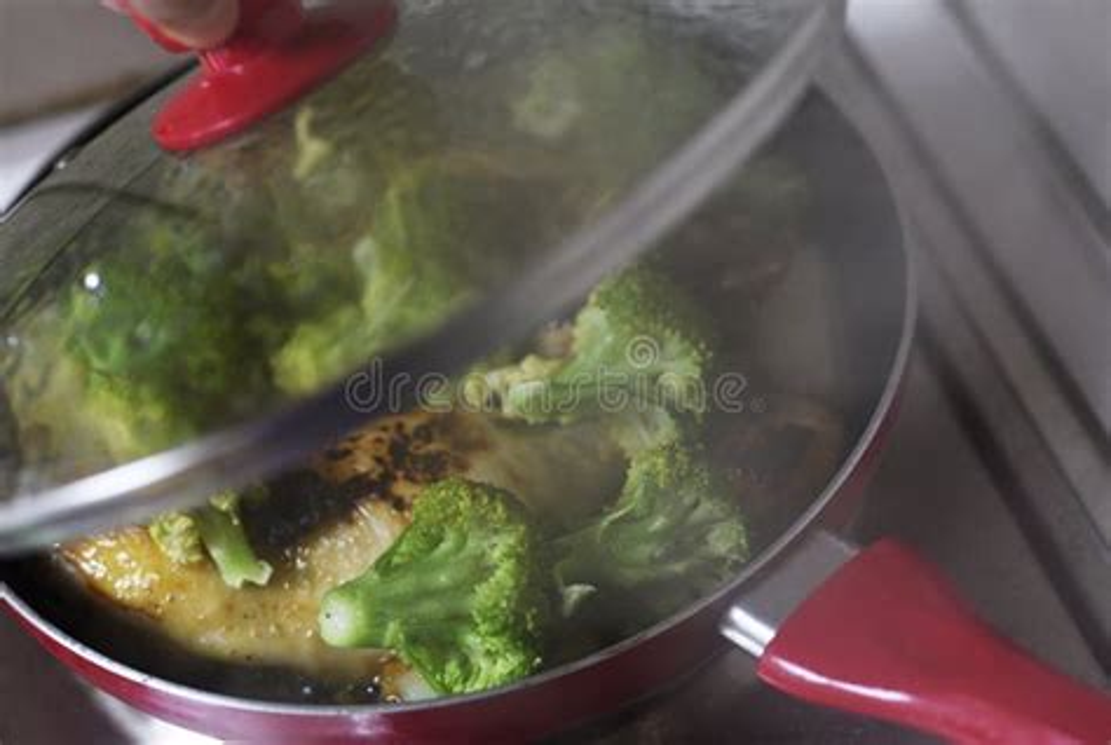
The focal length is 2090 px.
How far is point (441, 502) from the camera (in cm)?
56.4
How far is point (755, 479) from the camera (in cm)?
59.6
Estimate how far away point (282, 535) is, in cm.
59.1
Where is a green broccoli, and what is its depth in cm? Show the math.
Location: (423, 261)
Edges: (280, 387), (530, 174)
Size in pixels = sqrt((530 - 280)^2 + (387 - 174)^2) = 328 px
Physical size: about 8.0 cm
Depth = focal length * physical size / size in pixels = 2090 * 8.0 / 328 = 51.0 cm
